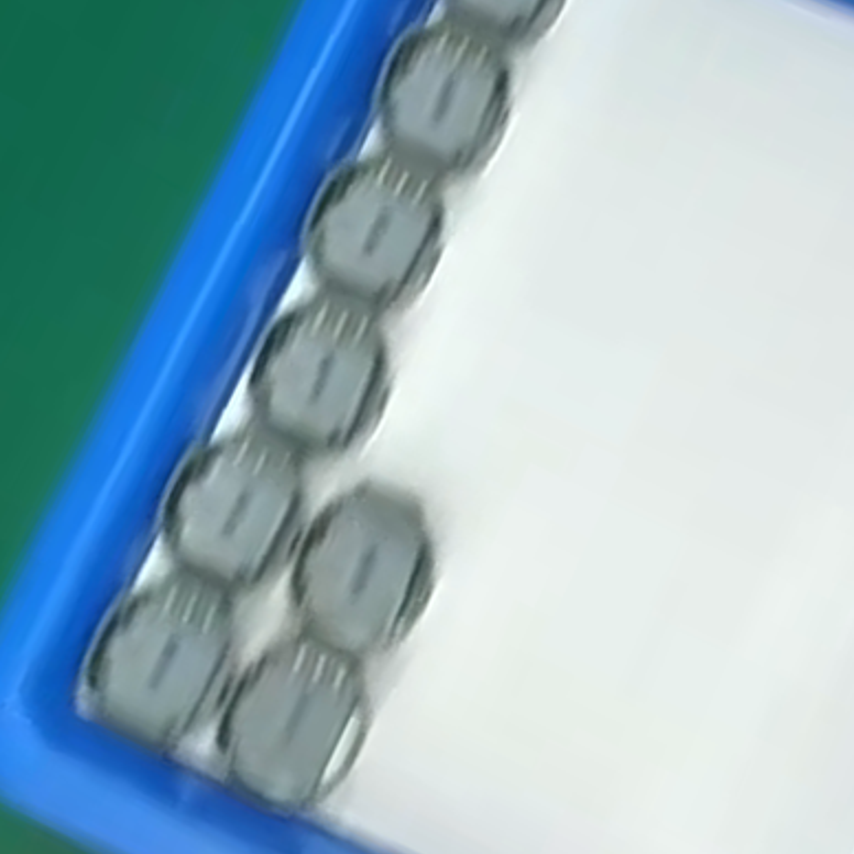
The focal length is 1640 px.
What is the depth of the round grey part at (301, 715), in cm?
29.5
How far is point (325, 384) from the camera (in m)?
0.30
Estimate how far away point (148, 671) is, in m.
0.29
